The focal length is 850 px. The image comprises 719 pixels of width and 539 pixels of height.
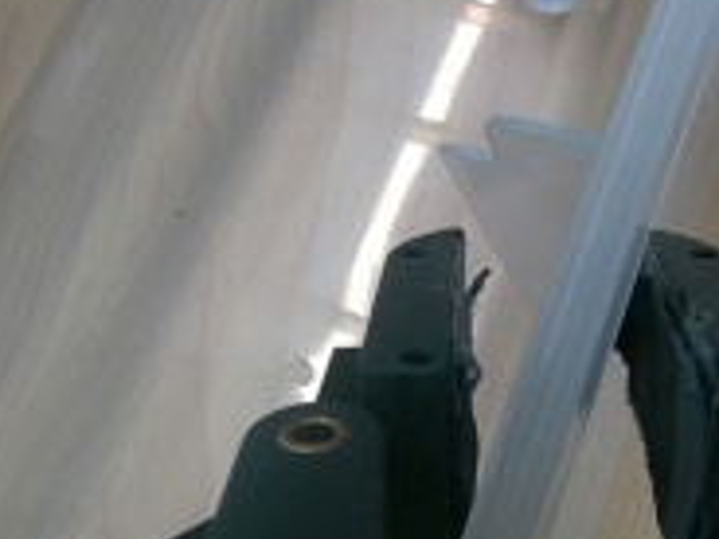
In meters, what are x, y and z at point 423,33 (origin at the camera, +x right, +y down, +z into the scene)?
(0.016, -0.057, 0.207)

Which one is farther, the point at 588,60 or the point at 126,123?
the point at 126,123

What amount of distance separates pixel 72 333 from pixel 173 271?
2.8 centimetres

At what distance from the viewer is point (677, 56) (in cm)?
7.9

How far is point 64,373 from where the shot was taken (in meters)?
0.207

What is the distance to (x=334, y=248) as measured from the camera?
0.195 meters

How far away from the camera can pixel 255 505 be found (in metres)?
0.062

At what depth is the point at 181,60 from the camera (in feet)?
0.747

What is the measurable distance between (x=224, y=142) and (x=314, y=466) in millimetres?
157

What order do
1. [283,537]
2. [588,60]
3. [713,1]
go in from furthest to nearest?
[588,60], [713,1], [283,537]

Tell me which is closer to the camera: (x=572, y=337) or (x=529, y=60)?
(x=572, y=337)

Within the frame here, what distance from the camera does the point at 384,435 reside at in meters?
0.072

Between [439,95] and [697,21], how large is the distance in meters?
0.121

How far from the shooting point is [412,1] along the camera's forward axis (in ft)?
0.693

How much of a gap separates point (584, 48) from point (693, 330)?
12.7 centimetres

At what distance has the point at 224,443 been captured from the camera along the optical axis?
0.614 ft

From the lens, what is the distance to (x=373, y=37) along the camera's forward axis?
0.211 metres

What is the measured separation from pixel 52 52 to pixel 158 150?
48 mm

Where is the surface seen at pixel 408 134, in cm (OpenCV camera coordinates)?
(1.2, -3.1, 19.9)

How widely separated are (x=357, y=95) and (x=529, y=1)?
0.046m

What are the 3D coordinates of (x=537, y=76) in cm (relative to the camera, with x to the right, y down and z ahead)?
(4.1, -4.4, 19.3)

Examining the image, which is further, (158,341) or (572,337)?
(158,341)

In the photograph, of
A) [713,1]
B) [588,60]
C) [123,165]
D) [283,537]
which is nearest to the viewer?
[283,537]
